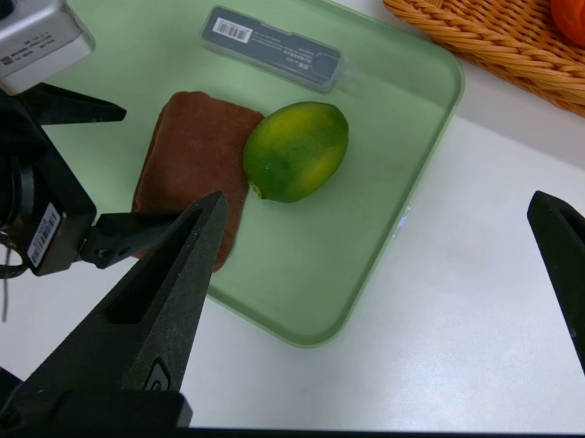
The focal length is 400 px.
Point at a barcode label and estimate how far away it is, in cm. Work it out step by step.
Location: (234, 31)
Edges: (215, 24), (250, 37)
Apparent size = sqrt((250 - 215)^2 + (37 - 24)^2) = 37 px
Actual size: about 3.4 cm
Distance = focal length * actual size / apparent size = 400 * 3.4 / 37 = 36.8 cm
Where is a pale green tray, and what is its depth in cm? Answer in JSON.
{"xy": [288, 281], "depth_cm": 32.3}
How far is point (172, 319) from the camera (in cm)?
8.0
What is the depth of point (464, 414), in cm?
29.8
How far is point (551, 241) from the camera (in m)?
0.105
